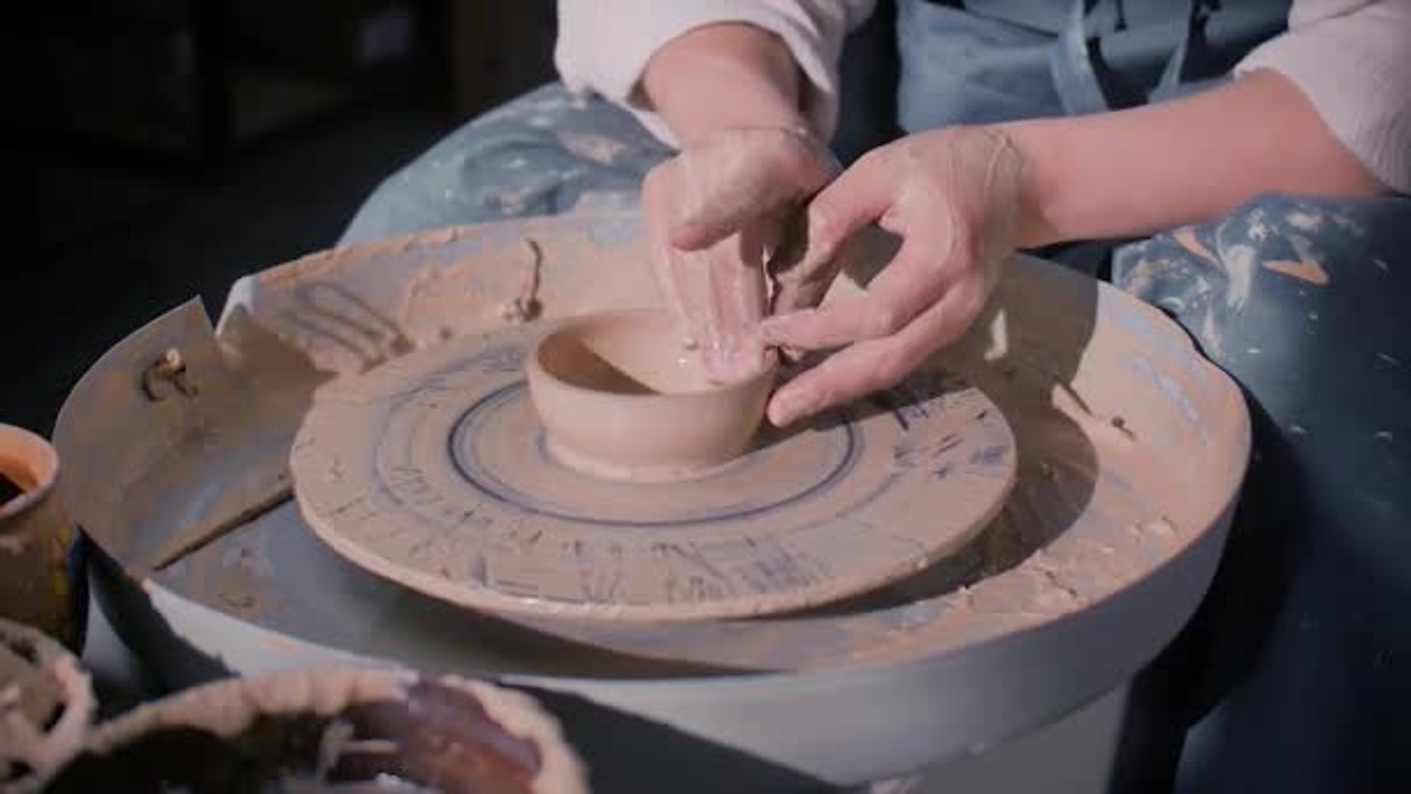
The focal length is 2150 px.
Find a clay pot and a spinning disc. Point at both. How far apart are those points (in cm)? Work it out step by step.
Clay pot: at (639, 400), depth ≈ 88.5 cm
Spinning disc: at (639, 546), depth ≈ 85.8 cm
Offset across the image ≈ 5.8 cm
Depth offset = 88.5 − 85.8 = 2.7 cm
Distance = √(offset across the image² + depth offset²) = √(5.8² + 2.7²) = 6.4 cm
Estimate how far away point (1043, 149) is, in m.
0.98
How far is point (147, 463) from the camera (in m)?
0.98
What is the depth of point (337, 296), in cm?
108.2
